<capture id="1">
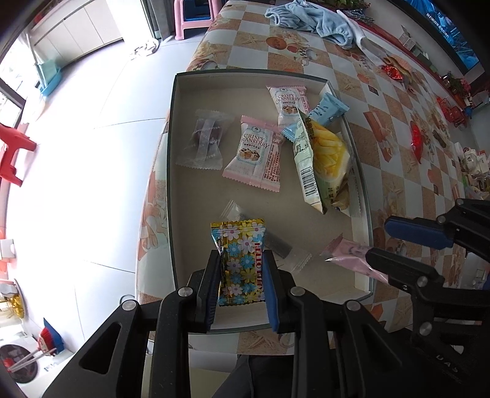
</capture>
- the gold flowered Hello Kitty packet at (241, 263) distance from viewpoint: 0.116 m
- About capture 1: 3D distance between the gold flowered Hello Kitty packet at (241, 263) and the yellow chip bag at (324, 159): 0.113 m
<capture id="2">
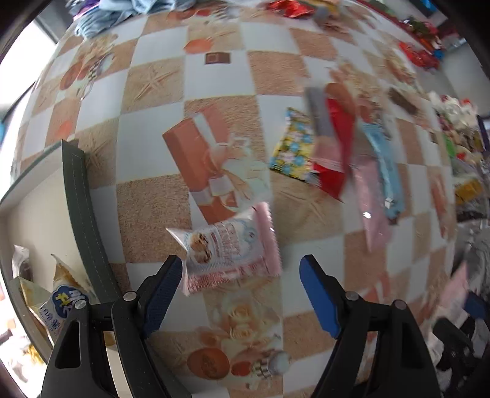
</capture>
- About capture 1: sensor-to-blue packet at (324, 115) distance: 0.182 m
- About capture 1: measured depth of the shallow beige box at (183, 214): 0.186 m
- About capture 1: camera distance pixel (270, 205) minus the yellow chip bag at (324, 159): 0.044 m
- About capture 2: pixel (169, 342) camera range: 0.131 m
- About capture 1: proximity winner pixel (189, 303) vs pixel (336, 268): Pixel (189, 303)
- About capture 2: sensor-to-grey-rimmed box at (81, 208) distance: 0.109 m
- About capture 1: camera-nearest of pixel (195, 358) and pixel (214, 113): Pixel (214, 113)
